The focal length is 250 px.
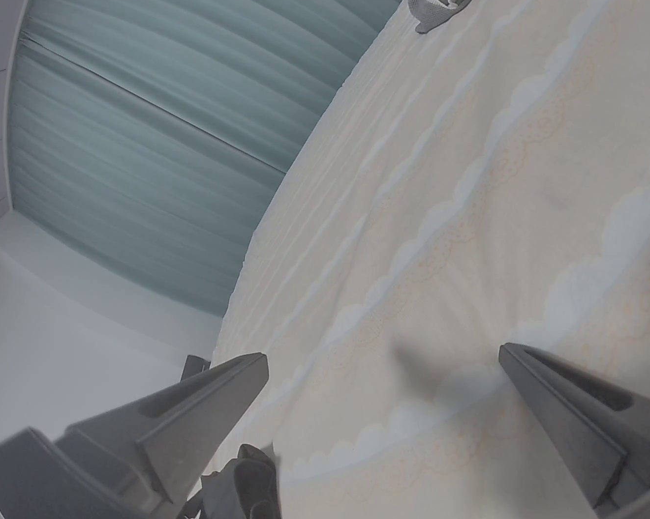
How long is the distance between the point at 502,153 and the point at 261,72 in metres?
1.51

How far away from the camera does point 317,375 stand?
0.18 meters

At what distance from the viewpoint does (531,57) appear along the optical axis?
0.08 meters

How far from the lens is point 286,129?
1.38 meters

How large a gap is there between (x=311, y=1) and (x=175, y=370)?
2.72m

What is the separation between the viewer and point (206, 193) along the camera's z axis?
5.406 feet

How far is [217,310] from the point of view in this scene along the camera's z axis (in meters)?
2.39

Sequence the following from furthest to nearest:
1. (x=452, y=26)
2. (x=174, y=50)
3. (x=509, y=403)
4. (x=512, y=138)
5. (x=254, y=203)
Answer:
1. (x=254, y=203)
2. (x=174, y=50)
3. (x=452, y=26)
4. (x=512, y=138)
5. (x=509, y=403)

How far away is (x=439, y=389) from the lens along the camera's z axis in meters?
0.09

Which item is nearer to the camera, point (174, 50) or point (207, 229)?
point (174, 50)

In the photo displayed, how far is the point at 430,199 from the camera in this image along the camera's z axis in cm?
13.1

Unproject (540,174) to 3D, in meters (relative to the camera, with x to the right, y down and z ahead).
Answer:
(0.080, -0.031, 0.070)

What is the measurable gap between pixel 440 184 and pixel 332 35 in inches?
56.80

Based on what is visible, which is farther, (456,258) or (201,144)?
(201,144)

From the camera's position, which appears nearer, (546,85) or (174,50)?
(546,85)

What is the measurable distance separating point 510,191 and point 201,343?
2579 mm

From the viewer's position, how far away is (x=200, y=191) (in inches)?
64.38

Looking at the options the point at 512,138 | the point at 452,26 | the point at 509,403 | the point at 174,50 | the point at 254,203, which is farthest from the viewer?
the point at 254,203

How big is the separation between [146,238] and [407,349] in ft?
7.50

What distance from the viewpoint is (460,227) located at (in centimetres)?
10.3

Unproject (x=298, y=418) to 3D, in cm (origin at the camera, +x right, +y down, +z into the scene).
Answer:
(-2.3, 11.9, 17.9)

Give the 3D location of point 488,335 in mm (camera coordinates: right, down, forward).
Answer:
(54, 28, 74)

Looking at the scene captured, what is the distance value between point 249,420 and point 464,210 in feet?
1.08
